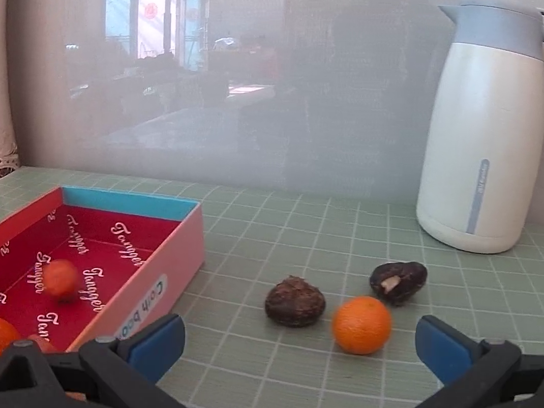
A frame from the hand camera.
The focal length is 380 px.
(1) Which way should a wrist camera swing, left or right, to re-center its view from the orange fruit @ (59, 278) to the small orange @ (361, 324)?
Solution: right
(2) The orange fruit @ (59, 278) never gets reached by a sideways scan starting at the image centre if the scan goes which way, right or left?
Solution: right
